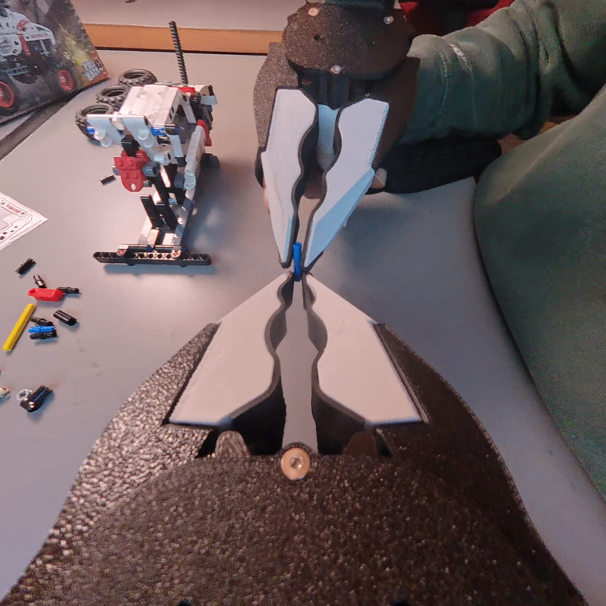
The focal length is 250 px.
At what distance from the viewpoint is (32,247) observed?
0.803ft

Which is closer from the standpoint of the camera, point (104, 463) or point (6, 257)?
point (104, 463)

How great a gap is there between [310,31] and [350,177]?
3.70 inches

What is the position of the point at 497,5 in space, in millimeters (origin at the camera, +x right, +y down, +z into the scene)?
(508, -776, 664)

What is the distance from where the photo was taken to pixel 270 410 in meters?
0.070

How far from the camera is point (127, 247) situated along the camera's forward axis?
22.5 cm

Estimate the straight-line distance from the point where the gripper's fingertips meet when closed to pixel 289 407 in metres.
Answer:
0.089

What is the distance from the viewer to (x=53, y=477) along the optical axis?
0.502 feet

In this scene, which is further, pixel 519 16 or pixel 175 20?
pixel 175 20

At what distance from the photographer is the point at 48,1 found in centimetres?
34.5

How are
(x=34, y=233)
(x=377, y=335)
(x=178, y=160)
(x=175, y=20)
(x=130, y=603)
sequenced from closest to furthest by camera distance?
1. (x=130, y=603)
2. (x=377, y=335)
3. (x=178, y=160)
4. (x=34, y=233)
5. (x=175, y=20)

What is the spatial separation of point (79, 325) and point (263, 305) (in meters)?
0.190

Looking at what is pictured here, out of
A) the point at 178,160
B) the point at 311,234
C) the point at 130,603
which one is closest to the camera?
the point at 130,603

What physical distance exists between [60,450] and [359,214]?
30.5cm

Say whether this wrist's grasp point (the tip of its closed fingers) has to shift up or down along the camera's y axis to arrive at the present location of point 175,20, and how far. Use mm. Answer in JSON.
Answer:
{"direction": "up", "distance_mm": 532}

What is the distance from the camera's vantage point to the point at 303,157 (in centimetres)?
14.7

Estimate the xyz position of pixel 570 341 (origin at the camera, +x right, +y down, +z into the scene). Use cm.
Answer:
(16.3, 2.4, 15.5)

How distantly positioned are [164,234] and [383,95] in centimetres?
21.5

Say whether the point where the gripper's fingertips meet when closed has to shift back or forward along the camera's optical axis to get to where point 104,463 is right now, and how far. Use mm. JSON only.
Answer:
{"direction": "back", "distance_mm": 97}

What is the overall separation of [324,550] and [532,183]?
0.270 m

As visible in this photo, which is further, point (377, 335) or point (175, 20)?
point (175, 20)

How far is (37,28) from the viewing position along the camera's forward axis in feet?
1.137

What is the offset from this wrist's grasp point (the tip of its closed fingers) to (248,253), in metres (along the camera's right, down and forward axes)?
(-0.052, -0.033, 0.091)

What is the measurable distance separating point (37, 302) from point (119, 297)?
6.7cm

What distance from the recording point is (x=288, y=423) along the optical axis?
169 millimetres

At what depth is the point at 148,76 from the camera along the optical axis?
38.7cm

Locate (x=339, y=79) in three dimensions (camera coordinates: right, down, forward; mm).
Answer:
(21, -127, 145)
